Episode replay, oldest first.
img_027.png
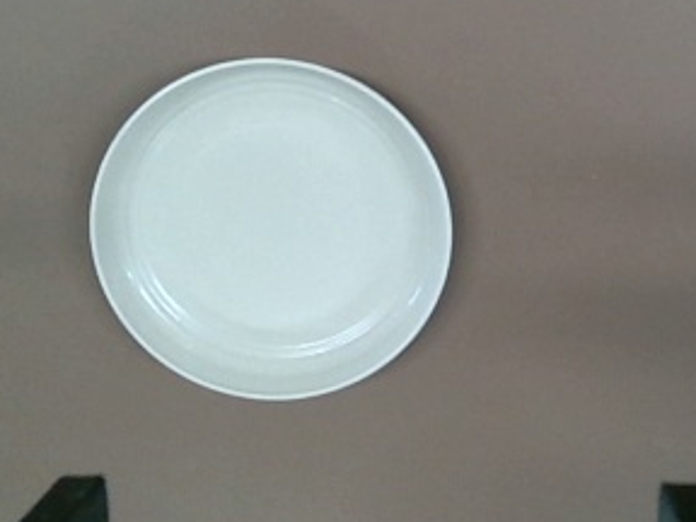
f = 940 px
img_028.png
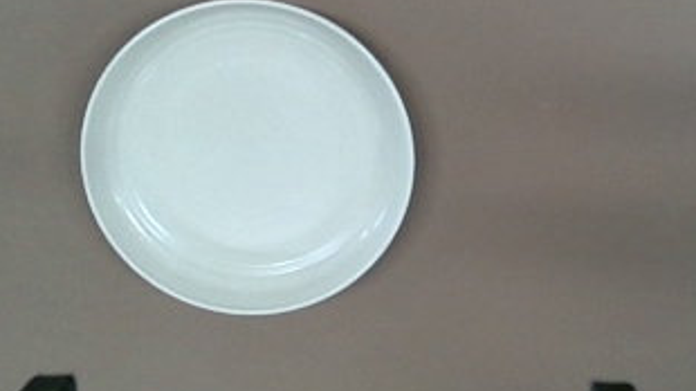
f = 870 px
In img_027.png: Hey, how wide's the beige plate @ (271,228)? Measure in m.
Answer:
0.201
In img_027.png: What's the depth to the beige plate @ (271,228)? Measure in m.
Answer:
0.539
